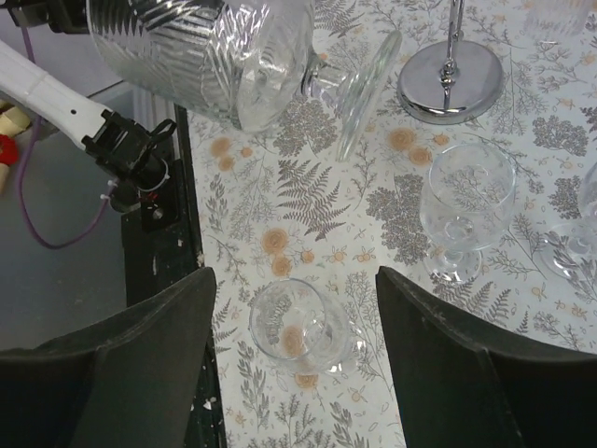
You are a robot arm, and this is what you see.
Along the camera's viewing axis, the point at (429, 186) is 291mm out.
The point at (209, 204) appears at a camera distance of 592mm.
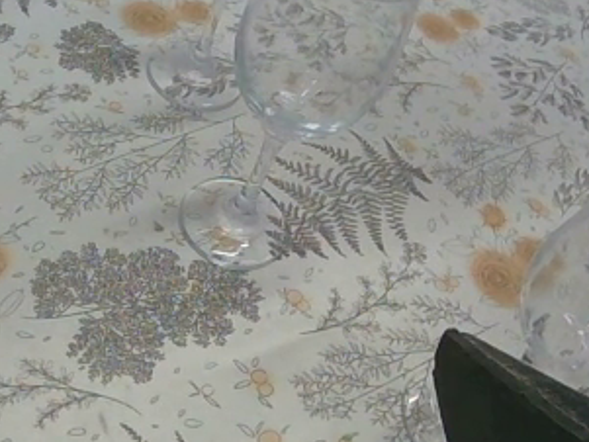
Along the camera's viewing axis, the point at (515, 323) is 509mm out.
The point at (576, 331) appears at a camera distance of 324mm.
